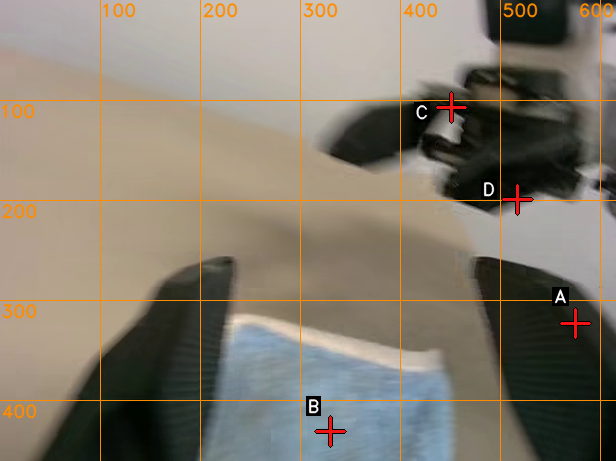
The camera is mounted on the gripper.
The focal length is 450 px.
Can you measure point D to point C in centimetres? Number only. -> 5.6
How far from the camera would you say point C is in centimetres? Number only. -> 22.5
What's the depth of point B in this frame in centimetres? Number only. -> 21.7
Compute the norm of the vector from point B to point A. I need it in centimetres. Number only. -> 17.3
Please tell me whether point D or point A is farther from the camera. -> point D
